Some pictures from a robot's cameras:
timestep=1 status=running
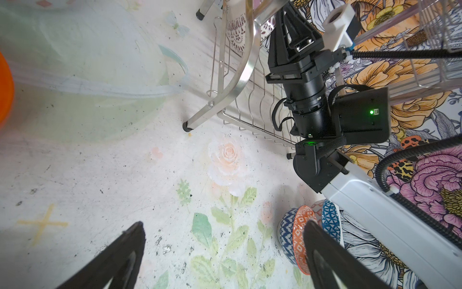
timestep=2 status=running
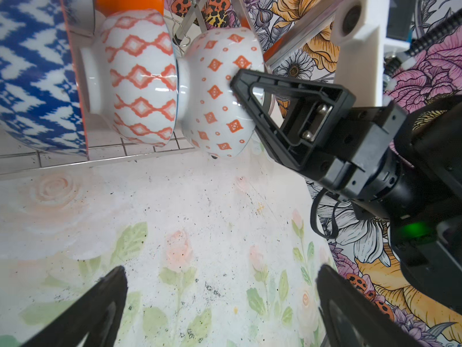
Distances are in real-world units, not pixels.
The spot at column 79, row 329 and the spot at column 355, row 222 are 68.6 cm apart.
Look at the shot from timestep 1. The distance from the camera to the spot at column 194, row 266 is 23.0 cm.
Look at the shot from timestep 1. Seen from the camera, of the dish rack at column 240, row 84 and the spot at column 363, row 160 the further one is the spot at column 363, row 160.
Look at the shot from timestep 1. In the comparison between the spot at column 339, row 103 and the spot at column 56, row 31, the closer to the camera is the spot at column 56, row 31.
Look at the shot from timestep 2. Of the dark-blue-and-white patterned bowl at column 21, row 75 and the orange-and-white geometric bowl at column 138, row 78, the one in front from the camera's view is the dark-blue-and-white patterned bowl.
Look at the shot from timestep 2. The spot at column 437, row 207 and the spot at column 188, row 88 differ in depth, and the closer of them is the spot at column 188, row 88.
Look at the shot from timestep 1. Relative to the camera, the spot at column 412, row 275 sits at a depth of 51.1 cm.
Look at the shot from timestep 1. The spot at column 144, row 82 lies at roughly 23.5 cm from the camera.
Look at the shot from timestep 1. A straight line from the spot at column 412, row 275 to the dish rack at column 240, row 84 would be 80.7 cm long.
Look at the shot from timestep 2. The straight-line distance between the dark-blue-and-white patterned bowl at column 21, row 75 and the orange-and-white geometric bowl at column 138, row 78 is 6.2 cm.
